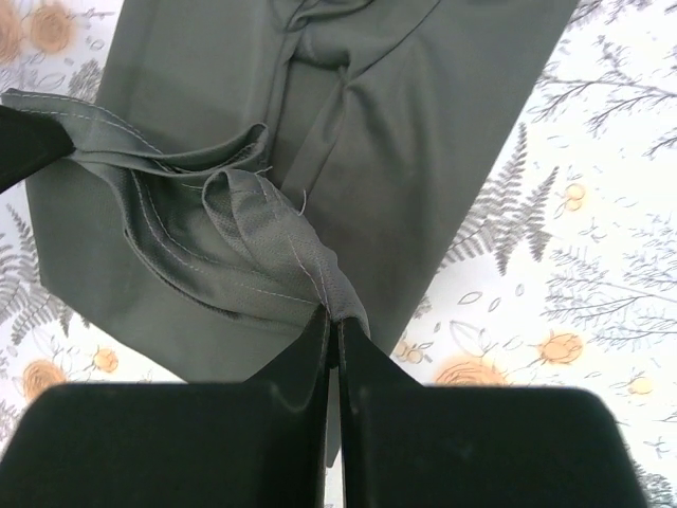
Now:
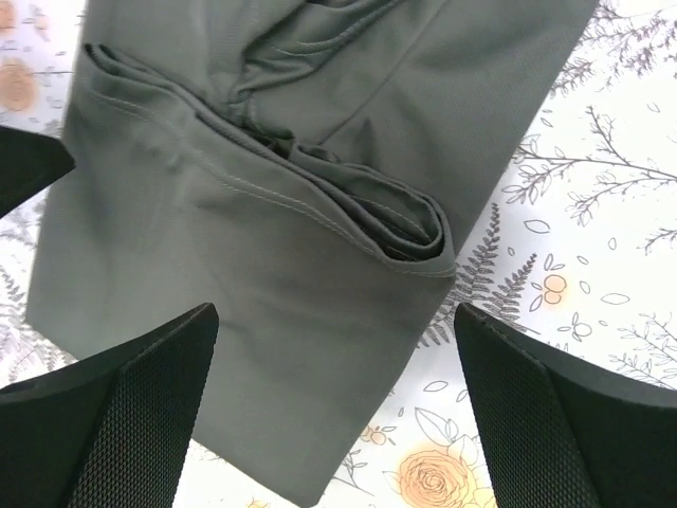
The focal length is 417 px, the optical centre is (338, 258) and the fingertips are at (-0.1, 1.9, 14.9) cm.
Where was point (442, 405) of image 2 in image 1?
[476, 316]
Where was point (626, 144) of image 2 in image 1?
[631, 67]
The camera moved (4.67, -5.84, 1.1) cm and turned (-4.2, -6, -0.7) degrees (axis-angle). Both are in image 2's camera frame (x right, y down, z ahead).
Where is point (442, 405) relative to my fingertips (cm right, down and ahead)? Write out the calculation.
Match in image 1: (476, 316)
Lens distortion: small
With the camera's turn undone = (476, 316) rotated by (4.2, 6, 0.7) degrees = (525, 289)
Parallax in y = 289 - 405 = -116 px
Pixels from centre = 289 - 258 = 31 px
Depth = (focal length * move down - pixels from centre * move ahead) / parallax = (417 * (-5.84) - 31 * 1.1) / (-116) = (-2435.28 - 34.1) / (-116) = -2469.38 / (-116) = 21.3 cm
Right of the camera = (x - centre x) * depth / focal length = (442 - 338) * 21.3 / 417 = 5.3 cm
Down from the camera = (y - centre y) * depth / focal length = (405 - 258) * 21.3 / 417 = 7.5 cm
From the fingertips = (right, down, depth) - fingertips = (5.3, 7.5, 21.3) - (-0.1, 1.9, 14.9) = (5.4, 5.6, 6.4) cm
Between the fingers? no
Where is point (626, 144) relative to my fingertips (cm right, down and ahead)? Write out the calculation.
Match in image 1: (631, 67)
Lens distortion: small
With the camera's turn undone = (631, 67) rotated by (4.2, 6, 0.7) degrees = (718, 14)
Parallax in y = 14 - 144 = -130 px
Pixels from centre = 14 - 258 = -244 px
Depth = (focal length * move down - pixels from centre * move ahead) / parallax = (417 * (-5.84) - (-244) * 1.1) / (-130) = (-2435.28 - (-268.4)) / (-130) = -2166.88 / (-130) = 16.7 cm
Right of the camera ≈ 11.7 cm
Down from the camera ≈ -4.6 cm
From the fingertips = (right, down, depth) - fingertips = (11.7, -4.6, 16.7) - (-0.1, 1.9, 14.9) = (11.8, -6.5, 1.8) cm
Between the fingers? no
